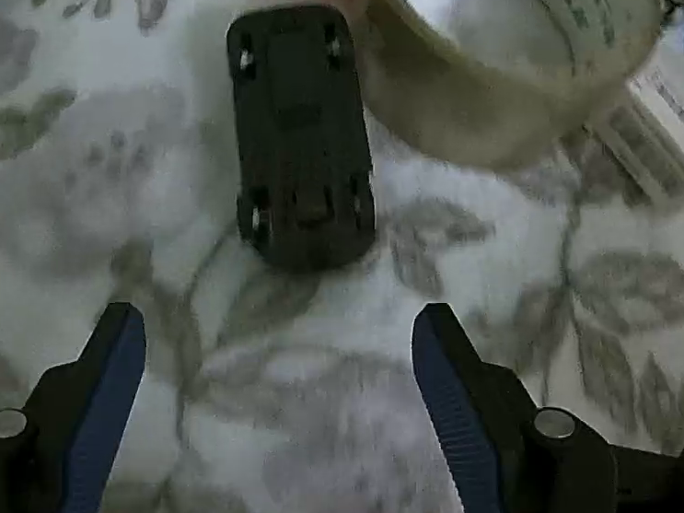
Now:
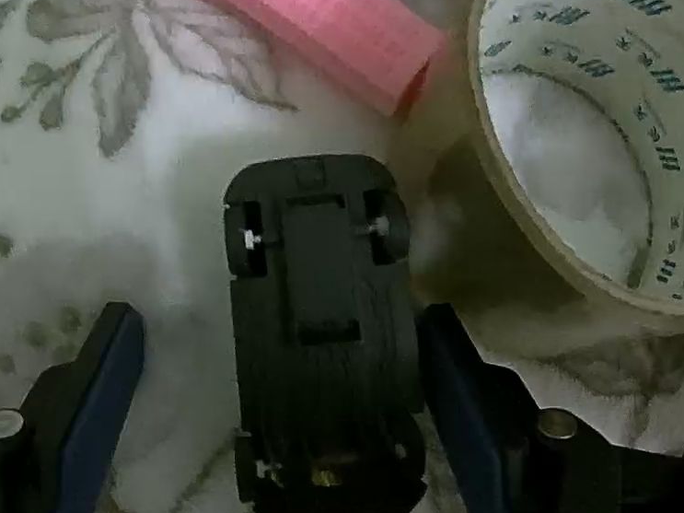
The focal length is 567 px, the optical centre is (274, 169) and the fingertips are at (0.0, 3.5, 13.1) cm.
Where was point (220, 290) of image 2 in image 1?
[227, 106]
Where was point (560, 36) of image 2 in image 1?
out of view
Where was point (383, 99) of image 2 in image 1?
out of view
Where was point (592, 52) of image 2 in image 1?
out of view
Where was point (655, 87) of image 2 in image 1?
out of view
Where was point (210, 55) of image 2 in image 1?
out of view
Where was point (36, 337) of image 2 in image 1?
[94, 156]
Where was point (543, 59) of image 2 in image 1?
out of view
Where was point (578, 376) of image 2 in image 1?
[511, 181]
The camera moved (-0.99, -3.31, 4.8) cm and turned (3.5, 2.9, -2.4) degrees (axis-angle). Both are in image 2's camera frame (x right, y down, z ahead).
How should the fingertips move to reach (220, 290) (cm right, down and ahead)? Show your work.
Match in image 1: (227, 106)
Lens distortion: small
With the camera's turn undone = (227, 106) rotated by (-3.5, -2.9, 2.4) degrees = (200, 138)
Parallax in y = 138 - 290 = -152 px
Pixels from centre = 138 - 169 = -31 px
Depth = (focal length * move down - pixels from centre * move ahead) / parallax = (567 * (-3.31) - (-31) * 4.8) / (-152) = (-1876.77 - (-148.8)) / (-152) = -1727.97 / (-152) = 11.4 cm
Right of the camera = (x - centre x) * depth / focal length = (220 - 274) * 11.4 / 567 = -1.1 cm
Down from the camera = (y - centre y) * depth / focal length = (290 - 169) * 11.4 / 567 = 2.4 cm
Offset = (right, down, depth) - fingertips = (-1.1, 2.4, 11.4) - (0.0, 3.5, 13.1) = (-1.1, -1.1, -1.7) cm
Would the fingertips close on that exact spot? maybe
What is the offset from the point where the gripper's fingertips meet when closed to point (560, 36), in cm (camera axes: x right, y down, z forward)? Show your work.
Match in image 1: out of view, so can't triangulate
Depth by eye: about 12.8 cm
Right of the camera: about 7.3 cm
Down from the camera: about -3.4 cm
Offset = (right, down, depth) - fingertips = (7.3, -3.4, 12.8) - (0.0, 3.5, 13.1) = (7.3, -6.9, -0.3) cm
Would the fingertips close on that exact spot? no
